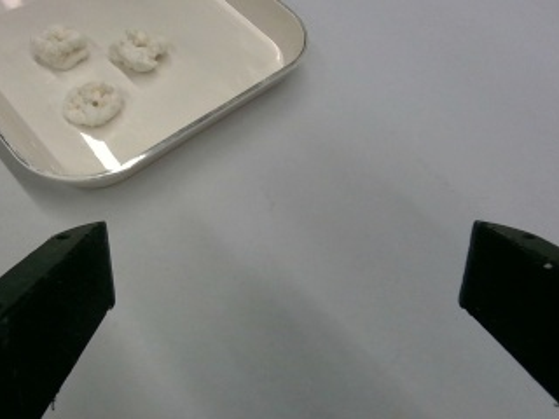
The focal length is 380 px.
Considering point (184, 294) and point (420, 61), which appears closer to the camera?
point (184, 294)

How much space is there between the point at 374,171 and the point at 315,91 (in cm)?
5.4

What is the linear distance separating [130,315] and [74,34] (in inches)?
5.26

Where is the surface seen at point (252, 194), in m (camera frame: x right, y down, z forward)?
(-0.012, -0.007, 0.167)

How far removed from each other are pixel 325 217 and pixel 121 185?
0.089 meters

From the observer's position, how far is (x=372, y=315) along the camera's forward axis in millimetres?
154

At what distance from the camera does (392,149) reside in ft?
0.645

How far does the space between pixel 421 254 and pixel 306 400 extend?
0.266ft

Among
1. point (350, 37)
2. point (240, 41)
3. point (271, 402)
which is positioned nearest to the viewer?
point (271, 402)

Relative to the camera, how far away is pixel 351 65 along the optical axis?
219mm

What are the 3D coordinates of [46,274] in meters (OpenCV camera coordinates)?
(-0.041, 0.011, 0.063)

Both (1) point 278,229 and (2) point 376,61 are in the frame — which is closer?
(1) point 278,229

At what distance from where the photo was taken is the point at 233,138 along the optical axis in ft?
0.585

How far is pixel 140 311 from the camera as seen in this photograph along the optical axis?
0.441 feet

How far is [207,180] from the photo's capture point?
0.165 m

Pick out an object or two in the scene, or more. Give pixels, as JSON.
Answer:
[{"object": "tray", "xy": [248, 79]}]

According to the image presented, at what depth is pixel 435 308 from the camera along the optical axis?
16.2 centimetres

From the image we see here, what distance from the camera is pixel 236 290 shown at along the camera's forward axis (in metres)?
0.146
